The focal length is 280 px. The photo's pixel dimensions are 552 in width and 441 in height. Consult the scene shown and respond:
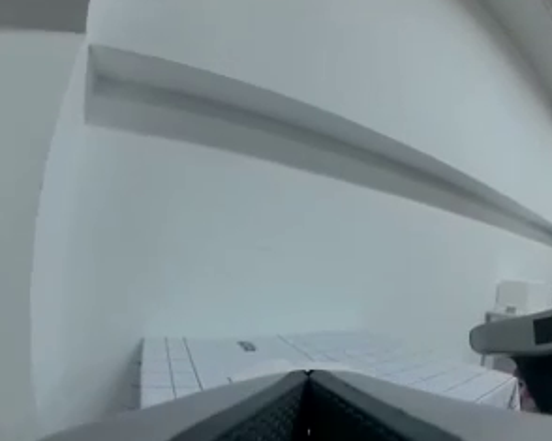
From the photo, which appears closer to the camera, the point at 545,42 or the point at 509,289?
the point at 509,289

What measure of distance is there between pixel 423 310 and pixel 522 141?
5.148 feet

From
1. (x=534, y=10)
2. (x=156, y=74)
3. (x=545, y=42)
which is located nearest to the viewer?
(x=156, y=74)

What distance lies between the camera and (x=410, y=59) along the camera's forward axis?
1.05 metres

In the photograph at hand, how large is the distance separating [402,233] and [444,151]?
414 millimetres

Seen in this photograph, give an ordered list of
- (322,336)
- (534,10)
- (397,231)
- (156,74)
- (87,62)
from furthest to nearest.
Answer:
(534,10), (397,231), (322,336), (156,74), (87,62)

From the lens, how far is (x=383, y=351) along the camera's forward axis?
29.38 inches

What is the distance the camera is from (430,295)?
1226mm

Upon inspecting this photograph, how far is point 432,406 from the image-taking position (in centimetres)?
6.8

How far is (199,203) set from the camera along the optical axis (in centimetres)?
82.3

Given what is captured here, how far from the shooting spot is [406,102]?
1.01 meters

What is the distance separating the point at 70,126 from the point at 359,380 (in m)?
0.79

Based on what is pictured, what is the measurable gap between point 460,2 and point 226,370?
7.778ft

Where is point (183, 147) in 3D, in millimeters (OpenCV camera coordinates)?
(-272, -214, 811)

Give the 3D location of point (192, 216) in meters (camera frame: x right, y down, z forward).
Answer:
(-0.241, -0.012, 0.811)

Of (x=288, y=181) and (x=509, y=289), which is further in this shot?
(x=509, y=289)

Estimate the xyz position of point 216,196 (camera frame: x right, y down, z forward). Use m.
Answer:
(-0.177, -0.073, 0.844)

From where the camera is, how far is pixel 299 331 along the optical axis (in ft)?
3.03

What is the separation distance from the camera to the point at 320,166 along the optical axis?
1001mm

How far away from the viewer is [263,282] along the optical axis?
885 millimetres

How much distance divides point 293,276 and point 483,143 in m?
1.28

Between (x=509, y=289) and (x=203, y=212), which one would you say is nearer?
(x=203, y=212)

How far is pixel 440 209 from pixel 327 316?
83.1cm
